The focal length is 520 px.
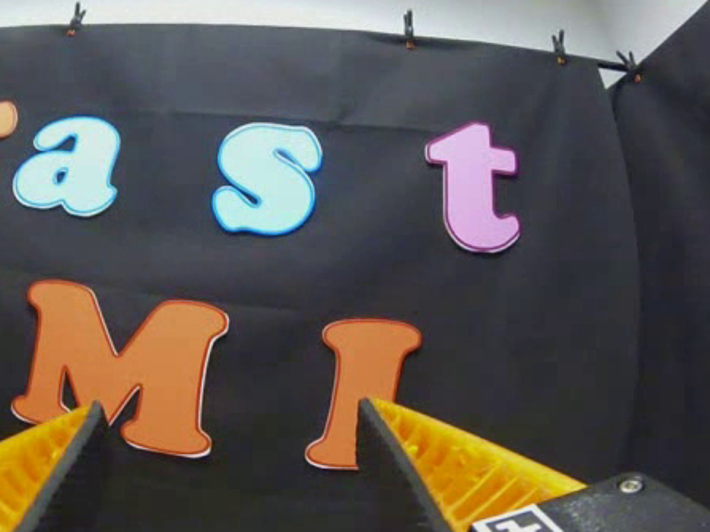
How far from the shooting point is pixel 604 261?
2.791ft

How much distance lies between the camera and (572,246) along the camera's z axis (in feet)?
2.864

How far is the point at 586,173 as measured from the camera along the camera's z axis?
2.965 feet

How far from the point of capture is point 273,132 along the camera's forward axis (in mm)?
885

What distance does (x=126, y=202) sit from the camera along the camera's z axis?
825 millimetres

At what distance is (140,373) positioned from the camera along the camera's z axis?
72.9 centimetres

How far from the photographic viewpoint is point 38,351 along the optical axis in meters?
0.714

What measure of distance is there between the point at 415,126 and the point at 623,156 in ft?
1.394

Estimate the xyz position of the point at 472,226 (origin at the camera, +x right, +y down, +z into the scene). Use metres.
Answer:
(0.201, -0.072, 0.868)

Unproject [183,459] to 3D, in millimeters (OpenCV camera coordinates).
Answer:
(-235, 333, 702)

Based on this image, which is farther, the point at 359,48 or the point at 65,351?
the point at 359,48

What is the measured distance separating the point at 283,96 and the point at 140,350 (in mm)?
576

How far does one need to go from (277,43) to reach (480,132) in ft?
1.488

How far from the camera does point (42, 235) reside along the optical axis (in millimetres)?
790

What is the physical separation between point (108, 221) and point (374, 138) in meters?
0.493

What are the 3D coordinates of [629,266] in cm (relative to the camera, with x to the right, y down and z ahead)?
(49.5, 1.1, 84.0)

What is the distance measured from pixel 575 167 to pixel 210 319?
71.7cm

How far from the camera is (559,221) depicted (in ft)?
2.931

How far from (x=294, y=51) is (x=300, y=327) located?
0.620 meters
